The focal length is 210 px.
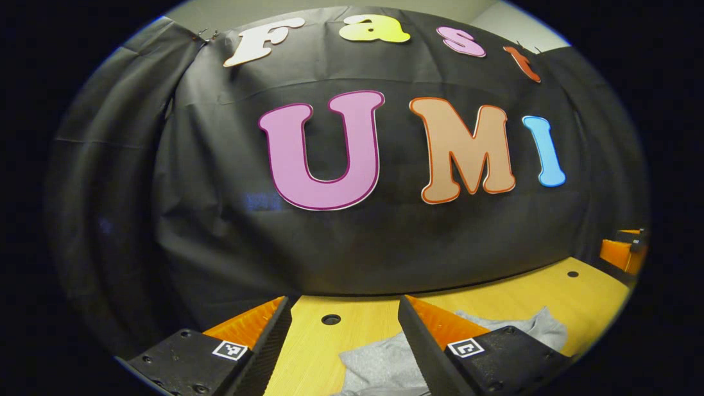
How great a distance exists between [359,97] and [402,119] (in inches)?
4.14

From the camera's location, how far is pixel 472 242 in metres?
0.454

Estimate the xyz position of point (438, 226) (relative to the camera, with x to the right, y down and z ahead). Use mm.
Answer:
(198, 72, 435)

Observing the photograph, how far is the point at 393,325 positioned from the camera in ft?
1.311

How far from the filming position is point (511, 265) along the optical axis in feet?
1.404

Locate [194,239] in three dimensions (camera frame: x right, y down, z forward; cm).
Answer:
(-41.7, 11.8, 41.6)

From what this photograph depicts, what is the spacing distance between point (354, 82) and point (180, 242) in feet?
2.095

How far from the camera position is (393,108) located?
1.319 feet

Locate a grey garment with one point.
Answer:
[377,377]

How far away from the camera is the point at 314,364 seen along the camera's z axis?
27.6cm

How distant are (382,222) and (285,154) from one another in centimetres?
26.6

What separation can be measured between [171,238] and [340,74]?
0.648 metres

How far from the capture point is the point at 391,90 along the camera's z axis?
0.402 meters

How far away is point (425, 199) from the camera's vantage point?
1.382 feet

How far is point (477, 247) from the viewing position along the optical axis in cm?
45.2

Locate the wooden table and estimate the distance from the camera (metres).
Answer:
(312, 355), 0.308 metres
